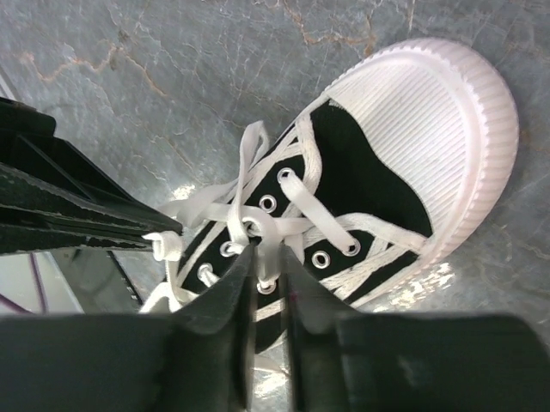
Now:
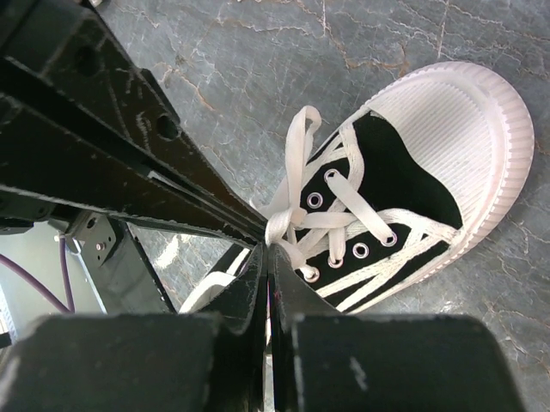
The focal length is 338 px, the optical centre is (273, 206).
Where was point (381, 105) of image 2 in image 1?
[341, 92]
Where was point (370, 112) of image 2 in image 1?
[329, 101]
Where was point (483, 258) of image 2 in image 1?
[461, 265]
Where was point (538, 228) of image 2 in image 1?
[521, 232]
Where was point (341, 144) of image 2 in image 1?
[296, 139]
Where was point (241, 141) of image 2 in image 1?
[196, 130]
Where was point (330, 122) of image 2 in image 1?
[290, 109]
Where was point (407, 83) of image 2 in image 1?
[370, 66]
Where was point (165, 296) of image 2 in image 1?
[137, 295]
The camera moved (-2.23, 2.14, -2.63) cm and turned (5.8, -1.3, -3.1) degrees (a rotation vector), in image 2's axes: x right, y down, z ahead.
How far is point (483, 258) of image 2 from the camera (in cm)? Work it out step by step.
Same point in image 1: (461, 265)
Lens distortion: small
Without the rotation = (461, 265) rotated by (-5.8, 1.3, 3.1) degrees = (471, 313)
Parallax in y = 313 - 258 = 55 px
Pixels from centre = 313 - 206 = 107 px
Depth = (focal length · move down - pixels from centre · move ahead) / parallax = (338 · 2.14 - 107 · (-2.63)) / 55 = (723.32 - (-281.41)) / 55 = 1004.73 / 55 = 18.3 cm
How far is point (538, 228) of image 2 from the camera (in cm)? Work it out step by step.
Same point in image 1: (521, 232)
Lens distortion: small
Without the rotation = (521, 232) rotated by (-5.8, 1.3, 3.1) degrees = (534, 282)
Parallax in y = 282 - 228 = 54 px
Pixels from centre = 282 - 206 = 76 px
Depth = (focal length · move down - pixels from centre · move ahead) / parallax = (338 · 2.14 - 76 · (-2.63)) / 54 = (723.32 - (-199.88)) / 54 = 923.2 / 54 = 17.1 cm
